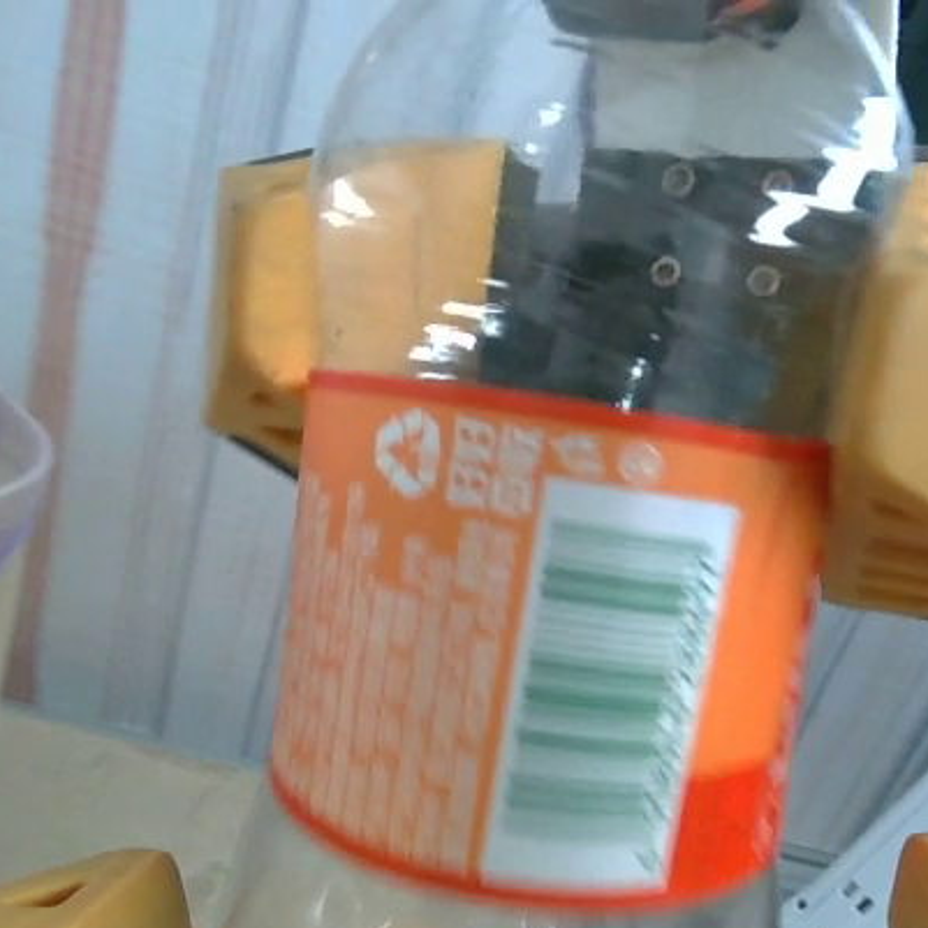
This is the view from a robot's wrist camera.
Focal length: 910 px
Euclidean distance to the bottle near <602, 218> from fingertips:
0.065 m
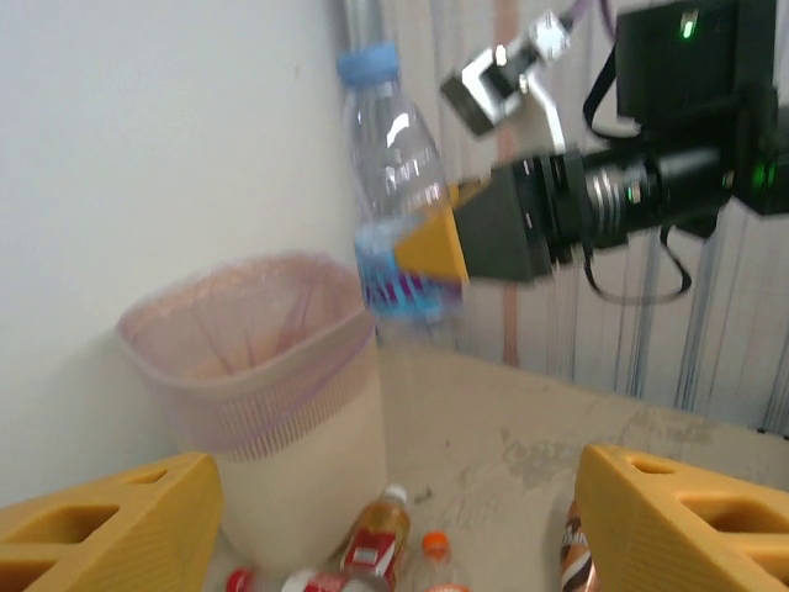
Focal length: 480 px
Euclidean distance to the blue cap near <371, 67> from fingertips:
0.206 m
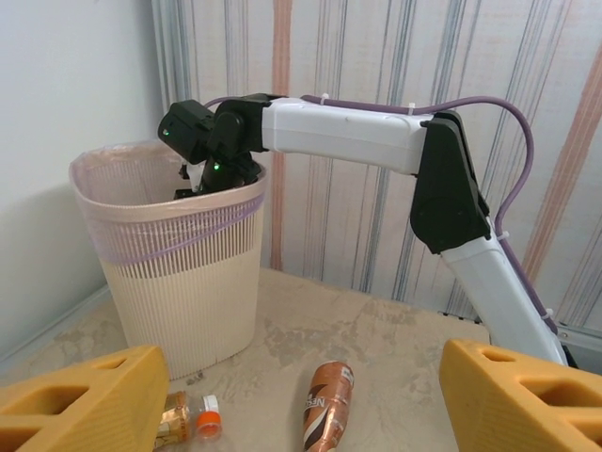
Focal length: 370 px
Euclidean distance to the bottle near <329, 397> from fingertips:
0.427 m
